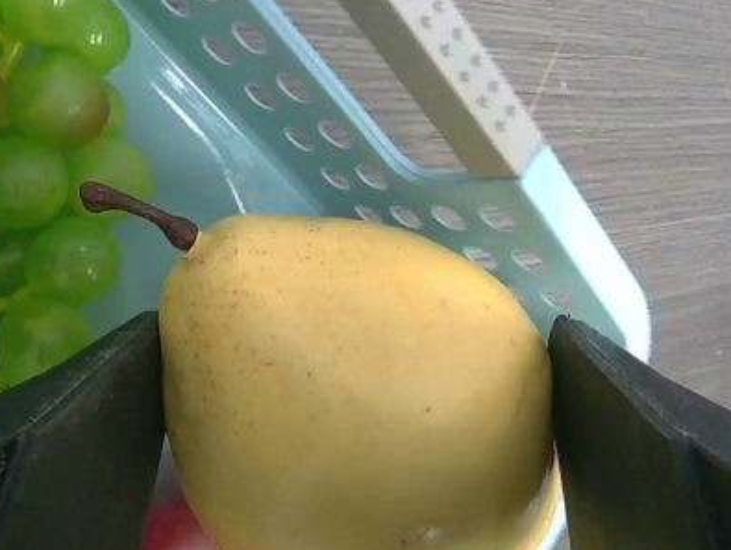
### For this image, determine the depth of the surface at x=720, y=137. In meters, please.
0.33

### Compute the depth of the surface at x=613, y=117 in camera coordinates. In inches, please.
11

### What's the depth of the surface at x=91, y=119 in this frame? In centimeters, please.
14

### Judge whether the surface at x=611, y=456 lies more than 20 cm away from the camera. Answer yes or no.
No.

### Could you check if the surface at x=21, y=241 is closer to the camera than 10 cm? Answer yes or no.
No.

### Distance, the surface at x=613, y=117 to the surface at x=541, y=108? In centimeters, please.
4

